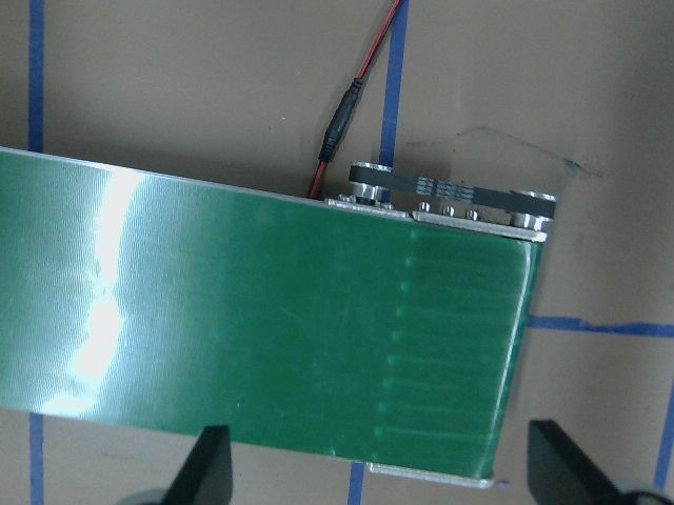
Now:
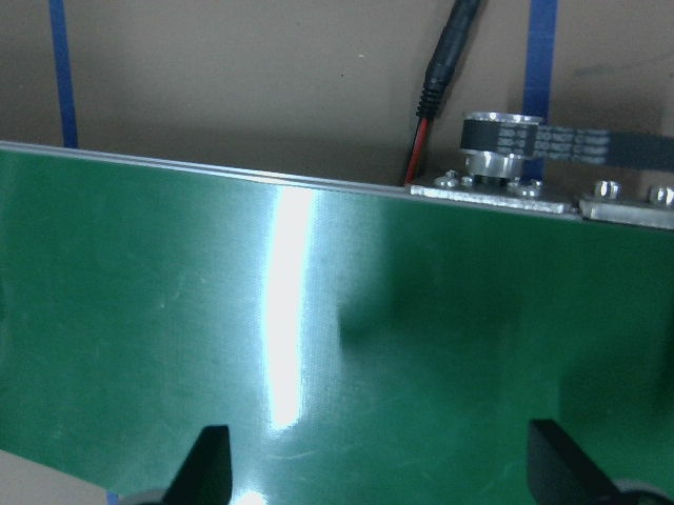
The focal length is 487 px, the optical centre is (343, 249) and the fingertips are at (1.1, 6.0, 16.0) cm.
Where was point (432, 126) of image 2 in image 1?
[327, 166]
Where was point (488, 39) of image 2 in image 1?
[361, 119]
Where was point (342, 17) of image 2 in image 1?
[272, 92]
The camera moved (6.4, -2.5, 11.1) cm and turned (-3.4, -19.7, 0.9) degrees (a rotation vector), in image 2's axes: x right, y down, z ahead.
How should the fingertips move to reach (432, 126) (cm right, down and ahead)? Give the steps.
Match in image 1: (327, 166)
Lens distortion: small
Without the rotation = (327, 166) rotated by (3.4, 19.7, -0.9) degrees = (499, 130)
Disparity in x = 499 − 432 = 67 px
Pixels from centre = 499 − 343 = 156 px
Depth = (focal length × move right − pixels from centre × move ahead) ÷ disparity = (487 × 6.4 − 156 × 11.1) ÷ 67 = (3116.8 − 1731.6) ÷ 67 = 1385.2 ÷ 67 = 20.7 cm
Right of the camera = (x − centre x) × depth ÷ focal length = (432 − 343) × 20.7 ÷ 487 = 3.8 cm
Down from the camera = (y − centre y) × depth ÷ focal length = (126 − 249) × 20.7 ÷ 487 = -5.2 cm
Offset = (right, down, depth) − fingertips = (3.8, -5.2, 20.7) − (1.1, 6.0, 16.0) = (2.7, -11.2, 4.7) cm
Between the fingers? no
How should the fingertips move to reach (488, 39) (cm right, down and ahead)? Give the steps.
Match in image 1: (361, 119)
Lens distortion: small
Without the rotation = (361, 119) rotated by (3.4, 19.7, -0.9) degrees = (537, 74)
Disparity in x = 537 − 488 = 49 px
Pixels from centre = 537 − 343 = 194 px
Depth = (focal length × move right − pixels from centre × move ahead) ÷ disparity = (487 × 6.4 − 194 × 11.1) ÷ 49 = (3116.8 − 2153.4) ÷ 49 = 963.4 ÷ 49 = 19.7 cm
Right of the camera = (x − centre x) × depth ÷ focal length = (488 − 343) × 19.7 ÷ 487 = 5.9 cm
Down from the camera = (y − centre y) × depth ÷ focal length = (39 − 249) × 19.7 ÷ 487 = -8.5 cm
Offset = (right, down, depth) − fingertips = (5.9, -8.5, 19.7) − (1.1, 6.0, 16.0) = (4.8, -14.5, 3.7) cm
Between the fingers? no
